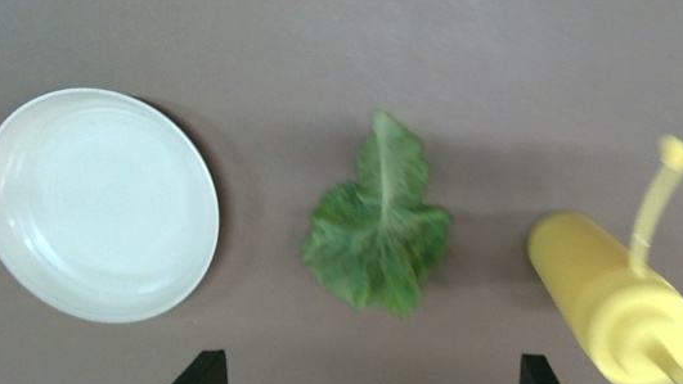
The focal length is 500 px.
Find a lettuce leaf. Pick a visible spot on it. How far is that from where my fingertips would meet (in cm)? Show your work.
Where the fingertips would meet: pixel (378, 366), depth ≈ 16.4 cm
Lettuce leaf: pixel (374, 242), depth ≈ 41.5 cm
Forward = object depth - fingertip depth = 41.5 - 16.4 = 25.1 cm
Right of the fingertips ≈ -1.9 cm
Down from the fingertips ≈ -1.3 cm
Total distance = √(forward² + right² + down²) = √(25.1² + (-1.9)² + (-1.3)²) = 25.2 cm
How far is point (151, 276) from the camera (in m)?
0.43
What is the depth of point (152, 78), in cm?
40.6
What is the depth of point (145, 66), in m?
0.40
